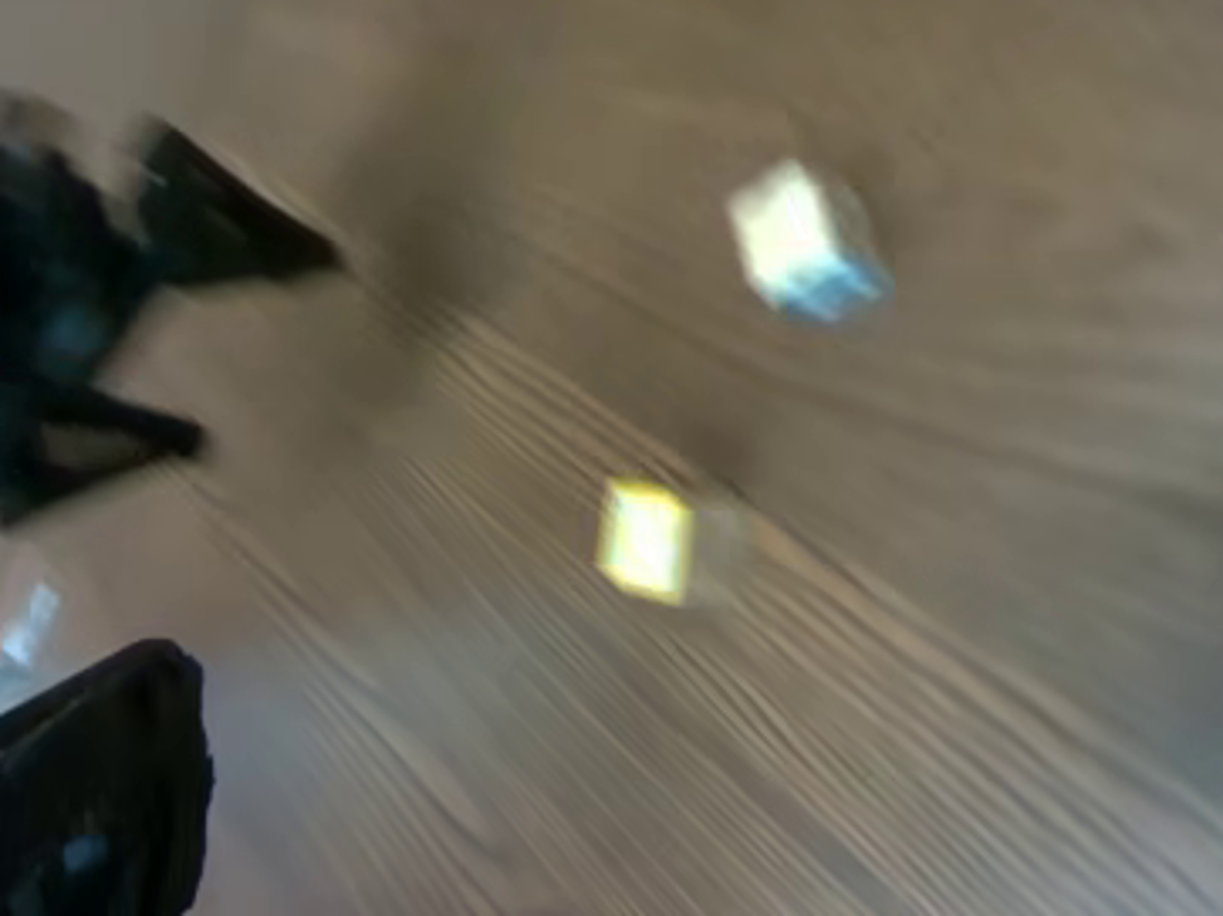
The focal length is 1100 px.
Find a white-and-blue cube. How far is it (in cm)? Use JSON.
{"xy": [812, 272], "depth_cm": 32.1}
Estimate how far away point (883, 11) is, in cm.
36.1
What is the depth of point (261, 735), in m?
0.523
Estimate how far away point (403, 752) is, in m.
0.450
